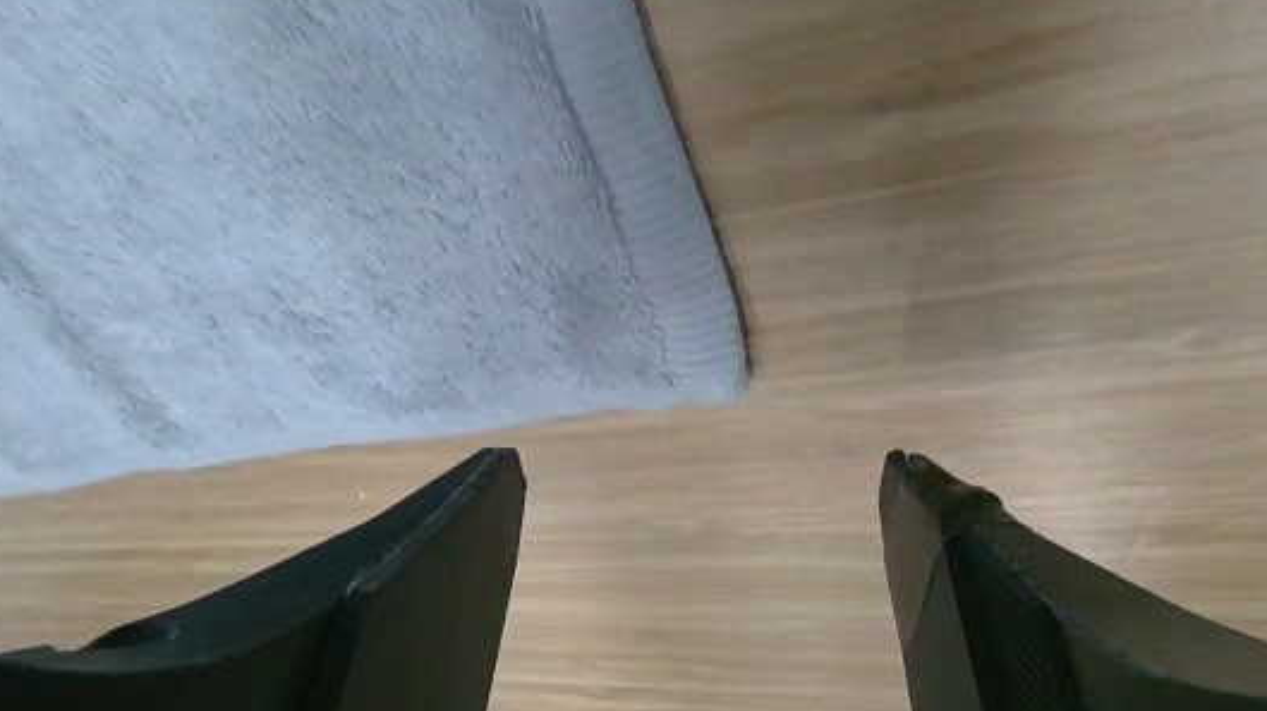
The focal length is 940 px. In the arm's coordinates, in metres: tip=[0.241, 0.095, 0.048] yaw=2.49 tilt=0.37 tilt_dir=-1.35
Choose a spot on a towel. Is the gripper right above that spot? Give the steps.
Towel: at (259, 137)
Going straight down, the gripper lands at: (751, 344)
Error right in the image ≈ -0.095 m
Error up in the image ≈ 0.031 m
Image right, in the arm's axes = (cos(yaw), sin(yaw)) = (cos(2.49), sin(2.49)) = (-0.795, 0.606)
Image up, in the arm's axes = (-sin(yaw), cos(yaw)) = (-0.606, -0.795)
Move = error right × image right + error up × image up = -0.095 × (-0.795, 0.606) + 0.031 × (-0.606, -0.795) = (0.057, -0.082) m
Goal = tip + move = (0.241, 0.095) + (0.057, -0.082) = (0.298, 0.013) m
Distance to move = √(0.057² + (-0.082)²) = 0.100 m
Lined up (within 0.02 m)? 0.100 ≥ 0.02, so no
